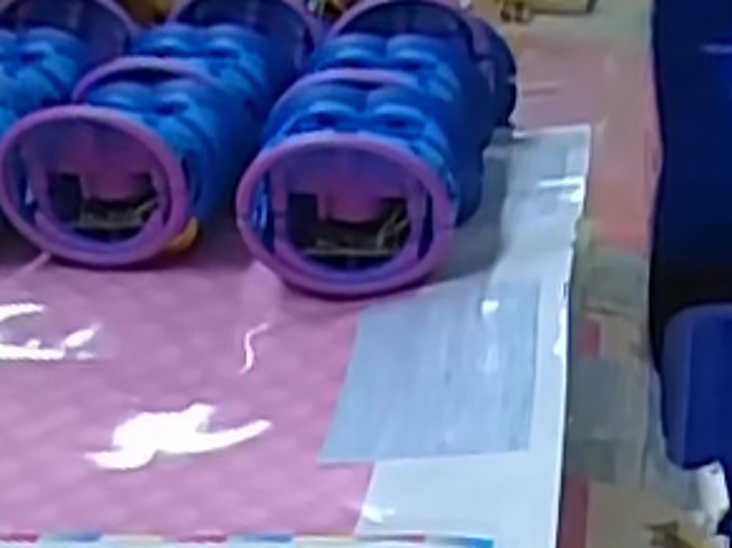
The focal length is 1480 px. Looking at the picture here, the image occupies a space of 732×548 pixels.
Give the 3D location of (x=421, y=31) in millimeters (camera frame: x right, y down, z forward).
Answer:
(26, -115, 714)

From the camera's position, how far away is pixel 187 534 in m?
0.446

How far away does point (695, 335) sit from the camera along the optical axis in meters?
0.976

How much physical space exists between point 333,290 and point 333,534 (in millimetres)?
171

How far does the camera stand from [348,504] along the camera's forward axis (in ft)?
1.472

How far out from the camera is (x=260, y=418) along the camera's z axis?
20.36 inches

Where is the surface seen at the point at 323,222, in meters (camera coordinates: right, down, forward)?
(-0.017, -0.020, 0.589)

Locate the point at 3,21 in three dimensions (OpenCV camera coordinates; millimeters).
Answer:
(-183, -127, 759)

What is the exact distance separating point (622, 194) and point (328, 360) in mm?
359

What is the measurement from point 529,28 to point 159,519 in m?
0.855

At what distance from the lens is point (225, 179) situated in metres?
0.602

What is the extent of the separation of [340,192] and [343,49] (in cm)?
14.1

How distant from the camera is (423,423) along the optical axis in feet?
1.605

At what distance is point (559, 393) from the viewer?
497 millimetres

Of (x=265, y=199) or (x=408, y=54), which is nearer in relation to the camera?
(x=265, y=199)

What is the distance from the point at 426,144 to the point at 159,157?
4.12 inches

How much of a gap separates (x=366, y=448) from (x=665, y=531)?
0.148 metres

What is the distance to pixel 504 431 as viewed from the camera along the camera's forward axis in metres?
0.477

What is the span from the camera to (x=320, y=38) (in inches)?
28.85
